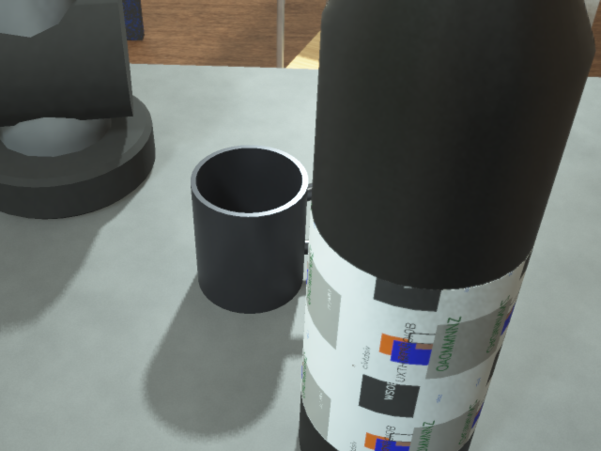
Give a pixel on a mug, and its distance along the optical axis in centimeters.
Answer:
[250,243], 42.2 centimeters

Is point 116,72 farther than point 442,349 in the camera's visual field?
Yes

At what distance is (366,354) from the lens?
294mm

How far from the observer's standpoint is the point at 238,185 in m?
0.47

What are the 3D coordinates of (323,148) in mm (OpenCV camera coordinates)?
(8, -26, 260)

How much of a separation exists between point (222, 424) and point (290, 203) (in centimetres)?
12.4

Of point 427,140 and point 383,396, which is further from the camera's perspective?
point 383,396

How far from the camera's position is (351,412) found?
322mm

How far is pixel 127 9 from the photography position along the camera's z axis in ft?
7.42

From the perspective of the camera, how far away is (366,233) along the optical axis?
10.13 inches

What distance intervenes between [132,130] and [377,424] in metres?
0.31

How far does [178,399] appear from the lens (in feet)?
1.35

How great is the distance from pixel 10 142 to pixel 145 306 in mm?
157

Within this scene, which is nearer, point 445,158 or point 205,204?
point 445,158

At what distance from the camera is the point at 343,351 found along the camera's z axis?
30.2 centimetres

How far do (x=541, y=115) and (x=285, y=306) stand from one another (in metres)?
0.27

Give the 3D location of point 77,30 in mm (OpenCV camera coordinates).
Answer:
(-135, -118, 458)

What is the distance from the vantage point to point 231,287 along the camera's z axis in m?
0.45
